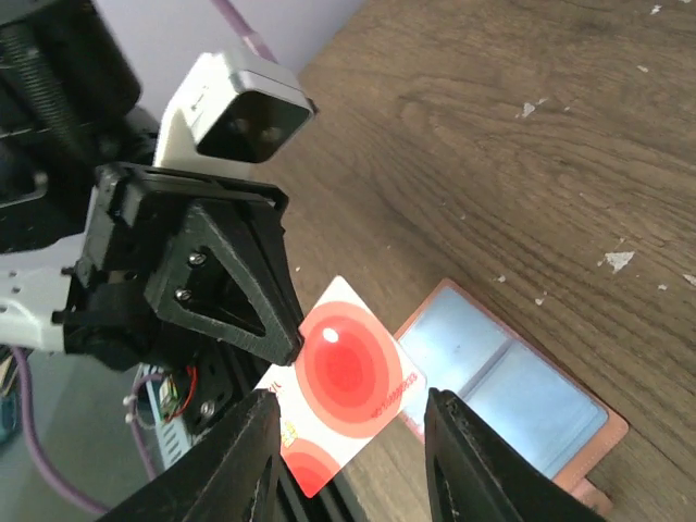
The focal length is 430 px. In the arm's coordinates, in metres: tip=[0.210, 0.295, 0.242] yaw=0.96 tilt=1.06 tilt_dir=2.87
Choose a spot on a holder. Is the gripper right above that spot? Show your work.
Holder: at (511, 383)
Where the gripper would land: (540, 474)
Offset right in the picture ≈ -0.005 m
Offset up in the picture ≈ 0.055 m
Picture right, in the arm's axes = (cos(yaw), sin(yaw)) = (cos(0.96), sin(0.96)) = (0.574, 0.819)
Picture up, in the arm's axes = (-sin(yaw), cos(yaw)) = (-0.819, 0.574)
Move = offset right · picture right + offset up · picture up = -0.005 · (0.574, 0.819) + 0.055 · (-0.819, 0.574) = (-0.048, 0.027) m
Goal = tip + move = (0.210, 0.295) + (-0.048, 0.027) = (0.162, 0.322) m
Distance to move = √((-0.048)² + 0.027²) = 0.055 m
Lined up (within 0.02 m)? 0.055 ≥ 0.02, so no
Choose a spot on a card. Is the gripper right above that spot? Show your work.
Card: at (350, 378)
Where the gripper would land: (540, 474)
Offset right in the picture ≈ -0.034 m
Offset up in the picture ≈ 0.026 m
Picture right, in the arm's axes = (cos(yaw), sin(yaw)) = (cos(0.96), sin(0.96)) = (0.574, 0.819)
Picture up, in the arm's axes = (-sin(yaw), cos(yaw)) = (-0.819, 0.574)
Move = offset right · picture right + offset up · picture up = -0.034 · (0.574, 0.819) + 0.026 · (-0.819, 0.574) = (-0.041, -0.013) m
Goal = tip + move = (0.210, 0.295) + (-0.041, -0.013) = (0.169, 0.282) m
Distance to move = √((-0.041)² + (-0.013)²) = 0.043 m
Lined up (within 0.02 m)? 0.043 ≥ 0.02, so no
